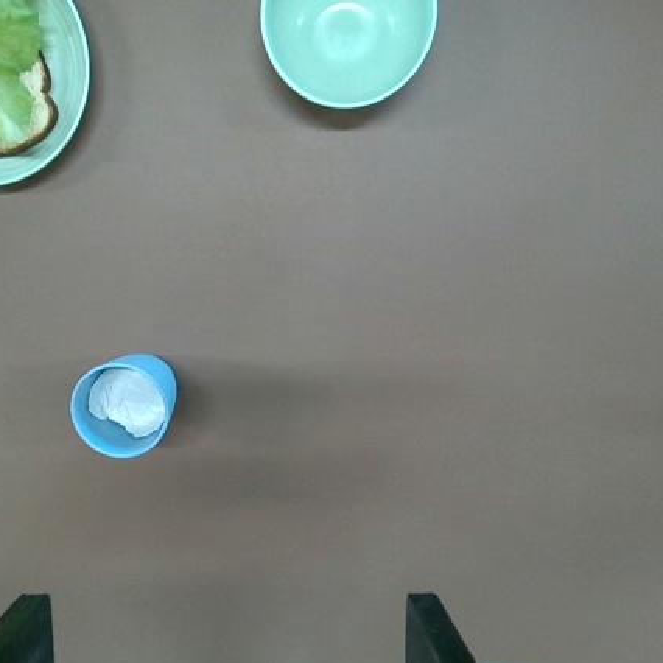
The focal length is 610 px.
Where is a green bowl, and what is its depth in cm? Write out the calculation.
Pixel: (350, 47)
Opposite edges: (266, 55), (427, 55)
Size in the image = 427 − 266 = 161 px
Real size ≈ 12.6 cm
Distance from the camera = focal length × real size ÷ size in the image = 610 × 12.6 ÷ 161 = 47.7 cm
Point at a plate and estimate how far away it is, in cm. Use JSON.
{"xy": [70, 70], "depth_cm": 51.4}
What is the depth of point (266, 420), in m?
0.591
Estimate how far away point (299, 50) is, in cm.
49.8
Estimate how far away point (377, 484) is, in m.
0.603
